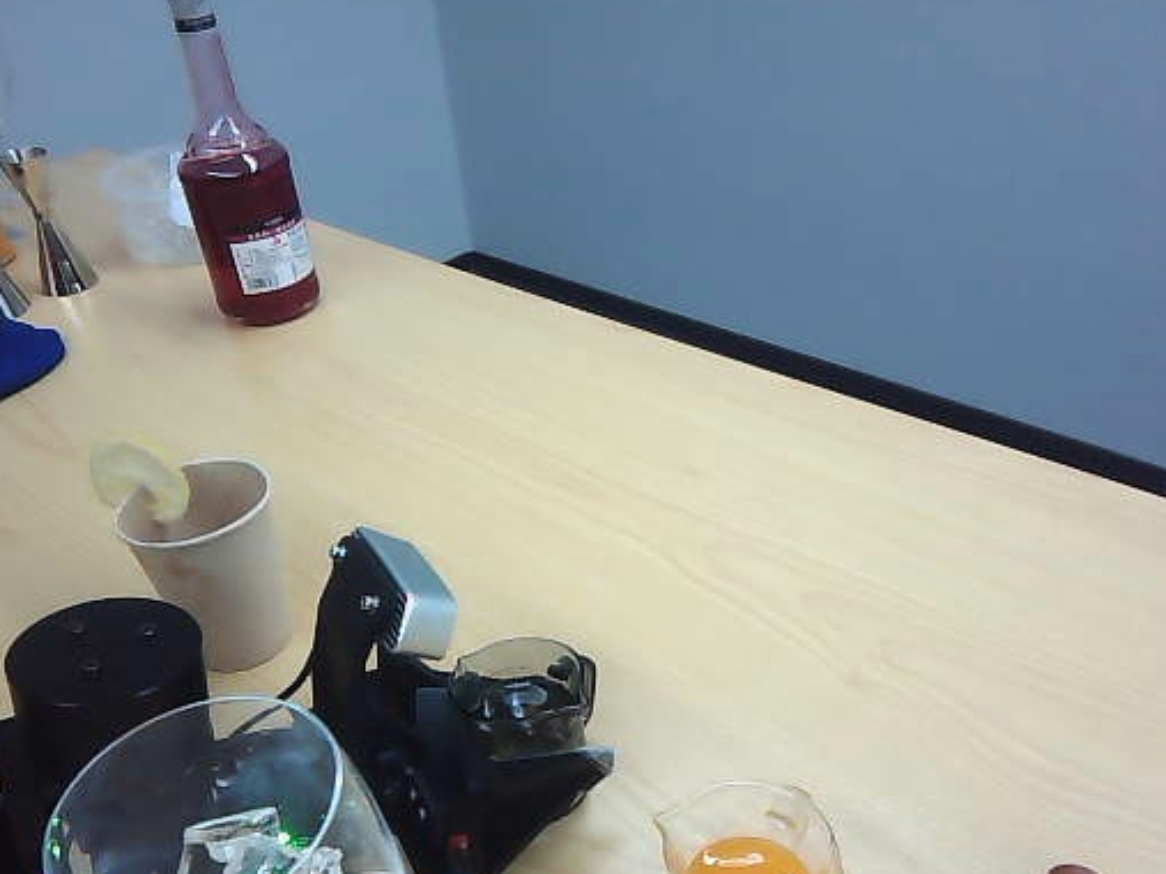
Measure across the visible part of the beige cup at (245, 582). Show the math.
Real size ≈ 8.8 cm
Edge pixels: (191, 502), (285, 640)
Size in the image = √((285 - 191)² + (640 - 502)²) = 167 px
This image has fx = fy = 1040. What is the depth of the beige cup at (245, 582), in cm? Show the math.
Depth = focal length × real size / size in the image = 1040 × 8.8 / 167 = 54.8 cm
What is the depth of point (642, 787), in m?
0.47
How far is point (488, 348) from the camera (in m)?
0.82
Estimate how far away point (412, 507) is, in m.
0.66
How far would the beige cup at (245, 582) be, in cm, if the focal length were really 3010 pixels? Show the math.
Depth = focal length × real size / size in the image = 3010 × 8.8 / 167 = 158.6 cm
